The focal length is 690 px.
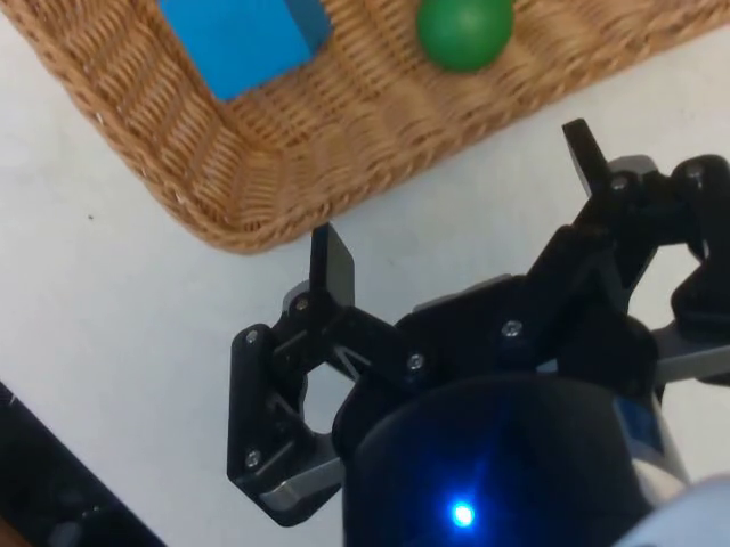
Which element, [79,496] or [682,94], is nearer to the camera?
[682,94]

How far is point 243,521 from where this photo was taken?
0.60 m

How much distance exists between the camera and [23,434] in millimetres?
1630

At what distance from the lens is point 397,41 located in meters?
0.34

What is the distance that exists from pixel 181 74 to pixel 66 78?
0.06 metres

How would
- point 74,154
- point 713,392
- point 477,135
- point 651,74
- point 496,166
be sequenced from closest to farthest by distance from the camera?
point 477,135 < point 651,74 < point 496,166 < point 74,154 < point 713,392

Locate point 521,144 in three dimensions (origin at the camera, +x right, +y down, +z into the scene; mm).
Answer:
(83, -77, 376)

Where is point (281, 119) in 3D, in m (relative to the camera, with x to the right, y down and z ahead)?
(-0.046, -0.089, 0.369)

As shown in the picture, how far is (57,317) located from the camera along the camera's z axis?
19.20 inches

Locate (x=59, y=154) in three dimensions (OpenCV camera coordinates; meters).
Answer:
(-0.181, -0.078, 0.412)

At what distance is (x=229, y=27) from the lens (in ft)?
0.94

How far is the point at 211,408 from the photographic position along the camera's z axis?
1.715 ft

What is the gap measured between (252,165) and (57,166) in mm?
129

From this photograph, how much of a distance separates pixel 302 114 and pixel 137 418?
296 mm

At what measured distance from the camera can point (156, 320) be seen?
0.48m

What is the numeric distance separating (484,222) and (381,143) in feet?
0.33

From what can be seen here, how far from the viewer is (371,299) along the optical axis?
447mm

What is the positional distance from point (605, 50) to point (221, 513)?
479 mm

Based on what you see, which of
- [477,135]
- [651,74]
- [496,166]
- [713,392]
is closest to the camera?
[477,135]

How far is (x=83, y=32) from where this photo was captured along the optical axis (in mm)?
322

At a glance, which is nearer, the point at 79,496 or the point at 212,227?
the point at 212,227

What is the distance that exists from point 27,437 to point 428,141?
1611 mm

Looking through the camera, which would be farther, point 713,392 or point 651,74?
point 713,392
